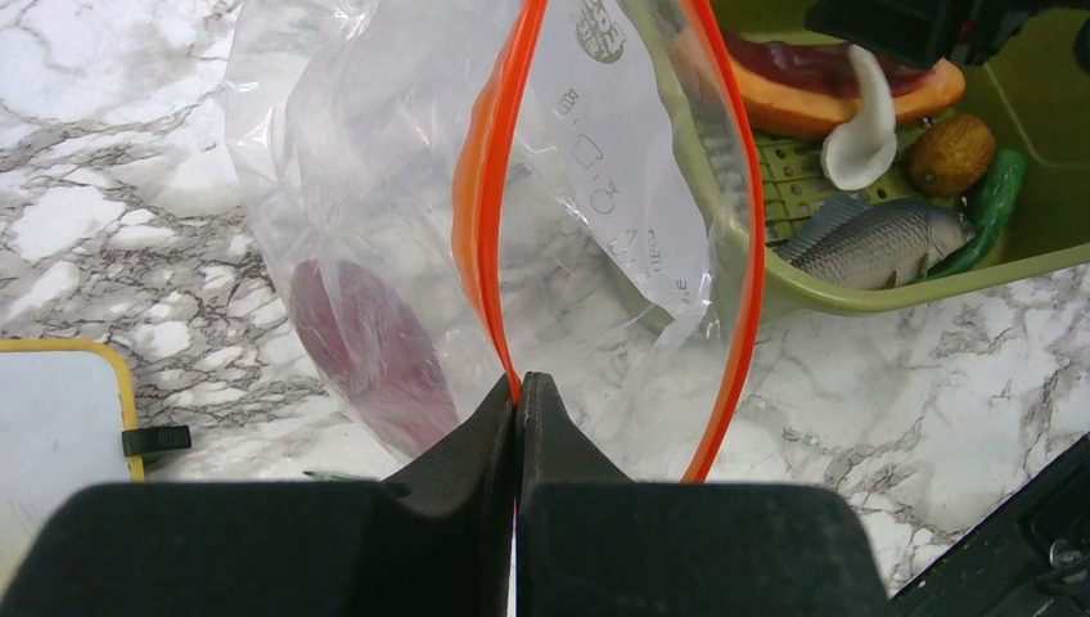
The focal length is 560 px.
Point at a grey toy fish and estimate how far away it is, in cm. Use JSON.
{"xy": [864, 247], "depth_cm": 37.7}
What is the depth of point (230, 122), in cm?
36.3
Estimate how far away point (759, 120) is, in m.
0.41
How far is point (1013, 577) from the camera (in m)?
0.39
